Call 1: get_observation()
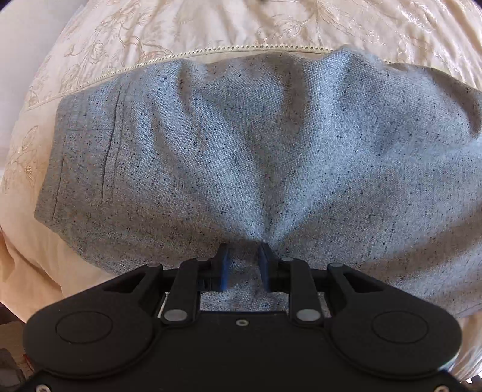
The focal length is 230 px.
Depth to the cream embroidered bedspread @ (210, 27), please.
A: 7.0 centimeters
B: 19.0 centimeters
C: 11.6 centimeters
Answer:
B
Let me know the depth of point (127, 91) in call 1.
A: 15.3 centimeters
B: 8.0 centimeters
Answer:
A
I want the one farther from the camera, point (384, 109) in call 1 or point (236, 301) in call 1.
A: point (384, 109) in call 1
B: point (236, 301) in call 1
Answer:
B
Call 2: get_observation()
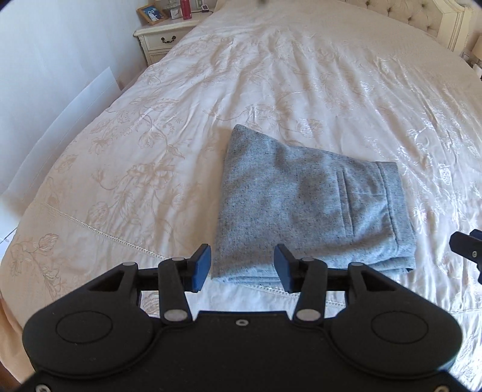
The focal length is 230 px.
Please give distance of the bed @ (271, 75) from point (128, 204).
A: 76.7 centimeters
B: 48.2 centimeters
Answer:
B
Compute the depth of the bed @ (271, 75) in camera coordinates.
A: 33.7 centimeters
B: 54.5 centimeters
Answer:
B
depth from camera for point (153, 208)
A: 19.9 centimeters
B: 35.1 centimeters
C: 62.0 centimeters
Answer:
B
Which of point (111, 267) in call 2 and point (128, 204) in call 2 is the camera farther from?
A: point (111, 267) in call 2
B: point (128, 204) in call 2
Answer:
B
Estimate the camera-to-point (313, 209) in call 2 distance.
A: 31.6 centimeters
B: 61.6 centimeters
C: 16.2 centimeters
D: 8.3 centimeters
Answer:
A
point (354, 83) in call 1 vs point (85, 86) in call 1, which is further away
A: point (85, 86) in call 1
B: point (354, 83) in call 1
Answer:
A
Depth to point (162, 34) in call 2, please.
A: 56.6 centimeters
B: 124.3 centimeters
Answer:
B
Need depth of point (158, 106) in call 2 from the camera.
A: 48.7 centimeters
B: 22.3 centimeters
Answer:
A
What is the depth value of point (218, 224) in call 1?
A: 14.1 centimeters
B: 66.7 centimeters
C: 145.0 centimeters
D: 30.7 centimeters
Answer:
A
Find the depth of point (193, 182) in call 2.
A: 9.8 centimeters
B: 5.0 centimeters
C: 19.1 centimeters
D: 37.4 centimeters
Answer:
D
